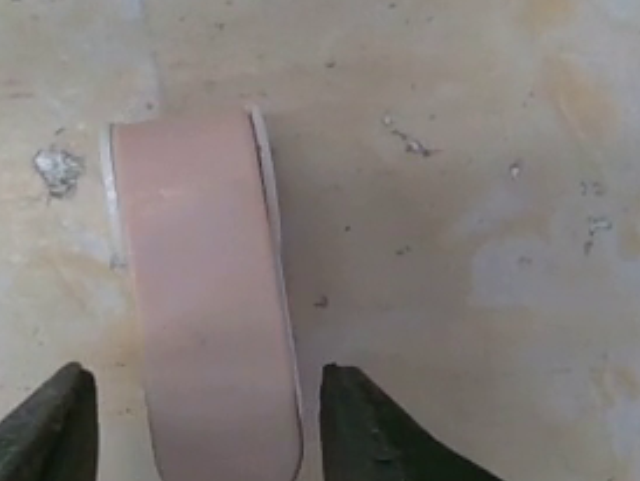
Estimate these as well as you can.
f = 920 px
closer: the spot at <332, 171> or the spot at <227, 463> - The spot at <227, 463>
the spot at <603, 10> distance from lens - 177 mm
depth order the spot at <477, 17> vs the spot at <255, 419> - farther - The spot at <477, 17>
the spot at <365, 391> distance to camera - 131 mm
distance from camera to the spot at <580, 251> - 177 mm
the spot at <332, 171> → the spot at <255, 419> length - 57 mm
